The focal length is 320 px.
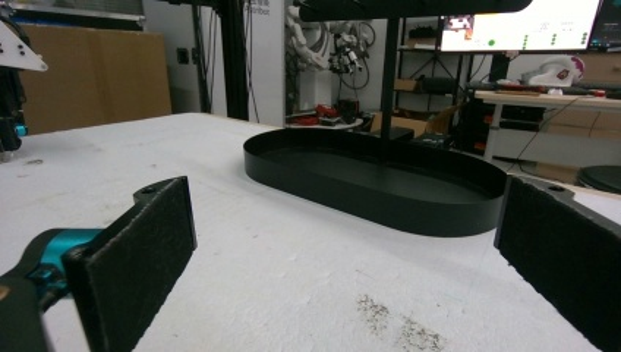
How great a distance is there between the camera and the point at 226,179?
360 millimetres

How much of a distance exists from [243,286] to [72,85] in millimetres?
1979

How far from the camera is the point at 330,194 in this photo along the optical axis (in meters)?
0.293

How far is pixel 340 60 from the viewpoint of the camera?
3.195 meters

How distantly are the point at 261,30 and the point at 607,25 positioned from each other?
6.835 ft

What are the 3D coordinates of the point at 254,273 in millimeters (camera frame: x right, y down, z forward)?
(-37, 64, 209)

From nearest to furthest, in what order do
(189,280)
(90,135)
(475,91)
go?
1. (189,280)
2. (90,135)
3. (475,91)

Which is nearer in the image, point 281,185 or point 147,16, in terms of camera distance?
point 281,185

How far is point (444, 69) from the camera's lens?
3180 mm

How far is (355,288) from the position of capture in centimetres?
19.7

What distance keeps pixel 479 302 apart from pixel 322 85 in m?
3.420

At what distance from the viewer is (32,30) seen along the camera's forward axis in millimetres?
1499

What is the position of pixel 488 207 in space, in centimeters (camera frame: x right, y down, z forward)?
(13.8, 2.5, 24.5)

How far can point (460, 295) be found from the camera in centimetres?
19.1

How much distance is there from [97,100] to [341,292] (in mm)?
2037

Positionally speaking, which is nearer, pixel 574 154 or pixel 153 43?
pixel 574 154

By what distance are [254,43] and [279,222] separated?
2.525 meters

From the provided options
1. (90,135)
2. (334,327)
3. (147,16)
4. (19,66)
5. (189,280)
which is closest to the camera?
(334,327)

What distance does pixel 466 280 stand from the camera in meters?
0.203

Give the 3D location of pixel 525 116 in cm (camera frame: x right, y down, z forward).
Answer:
(147.4, -40.3, 217.0)

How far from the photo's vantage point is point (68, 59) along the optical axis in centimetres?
161.6

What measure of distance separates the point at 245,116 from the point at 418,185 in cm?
133.4

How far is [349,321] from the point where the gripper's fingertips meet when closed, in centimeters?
9.6

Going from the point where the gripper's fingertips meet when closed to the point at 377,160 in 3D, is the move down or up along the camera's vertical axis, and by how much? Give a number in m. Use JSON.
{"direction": "up", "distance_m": 0.026}

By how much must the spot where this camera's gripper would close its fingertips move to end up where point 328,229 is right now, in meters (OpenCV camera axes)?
(0.006, 0.038, 0.149)

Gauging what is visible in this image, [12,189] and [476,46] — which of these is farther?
[476,46]

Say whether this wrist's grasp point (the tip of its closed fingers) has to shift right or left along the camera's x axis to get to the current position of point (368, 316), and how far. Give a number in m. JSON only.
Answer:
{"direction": "right", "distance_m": 0.023}
